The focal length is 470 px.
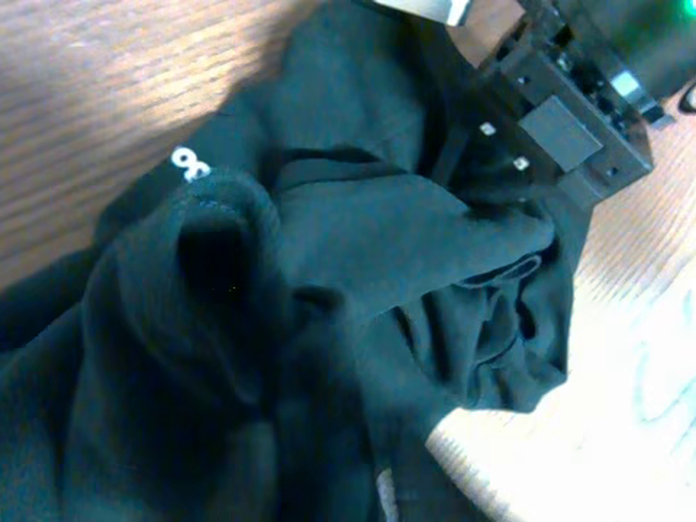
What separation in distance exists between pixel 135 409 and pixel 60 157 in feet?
0.366

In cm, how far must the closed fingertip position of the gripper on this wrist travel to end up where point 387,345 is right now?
12.8

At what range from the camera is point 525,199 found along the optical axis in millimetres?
223

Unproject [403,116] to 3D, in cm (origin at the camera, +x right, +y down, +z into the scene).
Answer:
(2.7, -7.1, 23.3)

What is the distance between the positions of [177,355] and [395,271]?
0.087 m

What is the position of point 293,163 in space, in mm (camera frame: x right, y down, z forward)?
(-24, -43, 205)

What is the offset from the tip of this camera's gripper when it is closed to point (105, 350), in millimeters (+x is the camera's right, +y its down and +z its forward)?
(-71, -6, 48)

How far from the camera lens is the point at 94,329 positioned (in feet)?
0.469

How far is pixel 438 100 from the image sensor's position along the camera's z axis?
0.783 ft

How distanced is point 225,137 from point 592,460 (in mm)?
290

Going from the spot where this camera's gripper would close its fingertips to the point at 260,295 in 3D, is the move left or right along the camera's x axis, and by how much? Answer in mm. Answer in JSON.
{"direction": "left", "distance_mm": 26}

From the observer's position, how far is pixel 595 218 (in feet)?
1.097

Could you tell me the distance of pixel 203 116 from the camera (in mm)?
218

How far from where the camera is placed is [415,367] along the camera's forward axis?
225 millimetres

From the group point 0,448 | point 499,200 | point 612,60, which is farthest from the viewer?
point 499,200

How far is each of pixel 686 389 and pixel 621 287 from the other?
0.321 feet

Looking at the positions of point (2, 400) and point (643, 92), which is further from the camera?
point (643, 92)

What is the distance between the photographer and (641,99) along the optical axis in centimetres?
17.6

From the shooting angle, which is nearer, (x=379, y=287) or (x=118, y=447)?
(x=118, y=447)

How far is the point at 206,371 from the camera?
15.1cm

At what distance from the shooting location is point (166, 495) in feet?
0.481

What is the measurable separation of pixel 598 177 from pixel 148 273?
16.1cm

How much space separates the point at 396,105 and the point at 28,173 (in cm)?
16.5

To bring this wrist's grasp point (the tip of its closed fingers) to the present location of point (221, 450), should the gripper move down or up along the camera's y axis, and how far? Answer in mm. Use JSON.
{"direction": "down", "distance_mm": 28}

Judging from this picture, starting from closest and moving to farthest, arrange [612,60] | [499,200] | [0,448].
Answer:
[0,448] → [612,60] → [499,200]

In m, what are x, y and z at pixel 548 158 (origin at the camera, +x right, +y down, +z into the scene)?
(0.081, -0.041, 0.192)

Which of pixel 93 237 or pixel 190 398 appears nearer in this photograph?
pixel 190 398
